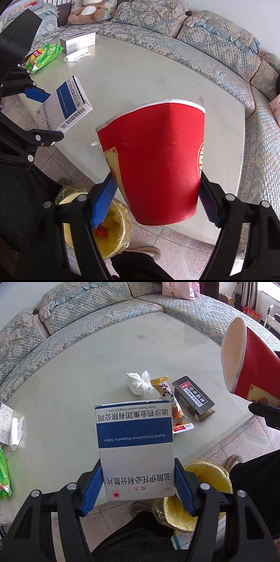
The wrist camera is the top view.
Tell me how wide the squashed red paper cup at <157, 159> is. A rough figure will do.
7 centimeters
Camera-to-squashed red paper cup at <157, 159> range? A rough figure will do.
9 centimeters
